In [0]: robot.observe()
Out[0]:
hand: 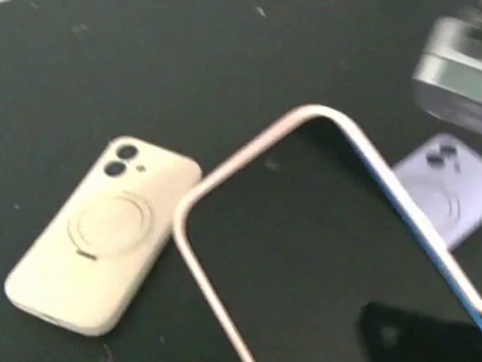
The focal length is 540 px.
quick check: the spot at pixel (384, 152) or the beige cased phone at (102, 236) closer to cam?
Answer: The beige cased phone at (102, 236)
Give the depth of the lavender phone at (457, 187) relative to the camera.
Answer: 16.2 inches
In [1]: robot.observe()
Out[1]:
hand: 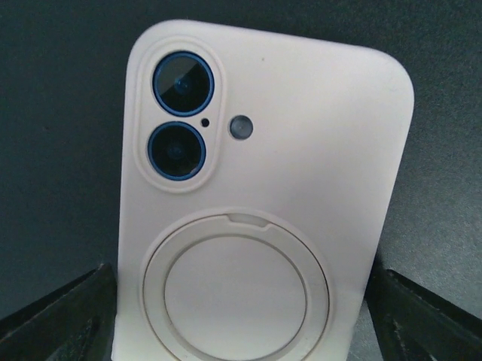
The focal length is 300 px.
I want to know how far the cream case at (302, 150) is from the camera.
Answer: 3.1 inches
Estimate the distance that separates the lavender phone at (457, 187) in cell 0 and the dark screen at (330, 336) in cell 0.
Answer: 11.2 inches
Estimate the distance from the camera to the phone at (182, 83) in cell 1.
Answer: 3.0 inches
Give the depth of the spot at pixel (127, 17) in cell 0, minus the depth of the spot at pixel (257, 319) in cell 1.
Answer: 18.6 inches
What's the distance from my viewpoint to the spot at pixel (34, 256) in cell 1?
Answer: 4.0 inches
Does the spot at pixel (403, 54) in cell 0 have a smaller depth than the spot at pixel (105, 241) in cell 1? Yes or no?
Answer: No
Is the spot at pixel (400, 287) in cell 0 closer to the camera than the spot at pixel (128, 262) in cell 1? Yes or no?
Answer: No
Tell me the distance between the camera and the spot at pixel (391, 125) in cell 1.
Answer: 3.0 inches
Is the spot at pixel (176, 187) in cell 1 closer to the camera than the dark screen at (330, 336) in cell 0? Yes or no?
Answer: Yes
